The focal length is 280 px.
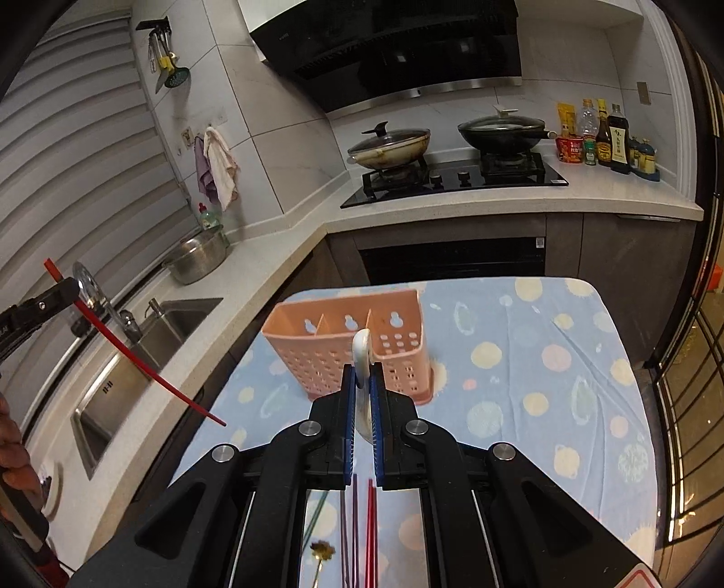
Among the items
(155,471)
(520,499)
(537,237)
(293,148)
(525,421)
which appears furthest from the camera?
(293,148)

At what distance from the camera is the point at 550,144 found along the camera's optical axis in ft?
2.828

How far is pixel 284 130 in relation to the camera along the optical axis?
0.876 meters

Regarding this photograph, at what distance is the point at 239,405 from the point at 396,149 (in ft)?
2.820

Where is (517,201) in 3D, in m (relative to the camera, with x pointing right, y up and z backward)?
(0.400, 0.268, -0.615)

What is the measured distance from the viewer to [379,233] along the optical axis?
837mm

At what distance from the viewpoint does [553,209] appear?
585 mm

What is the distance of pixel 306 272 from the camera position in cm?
79.9

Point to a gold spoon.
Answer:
[321,550]

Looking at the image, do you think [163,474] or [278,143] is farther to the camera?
[278,143]

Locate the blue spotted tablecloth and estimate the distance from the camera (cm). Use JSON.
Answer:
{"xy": [521, 362], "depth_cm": 34.1}

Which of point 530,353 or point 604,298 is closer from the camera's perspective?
point 530,353

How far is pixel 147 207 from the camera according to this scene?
0.814 metres

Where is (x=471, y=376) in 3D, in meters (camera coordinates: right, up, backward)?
(0.147, -0.098, -0.354)

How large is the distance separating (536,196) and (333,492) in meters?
0.776

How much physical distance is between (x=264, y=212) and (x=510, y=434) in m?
0.964

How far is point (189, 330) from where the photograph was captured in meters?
0.759

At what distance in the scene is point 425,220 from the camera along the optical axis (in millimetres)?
761

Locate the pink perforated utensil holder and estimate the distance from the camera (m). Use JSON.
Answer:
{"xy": [344, 348], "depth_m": 0.292}

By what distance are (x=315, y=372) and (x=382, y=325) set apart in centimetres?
10.2
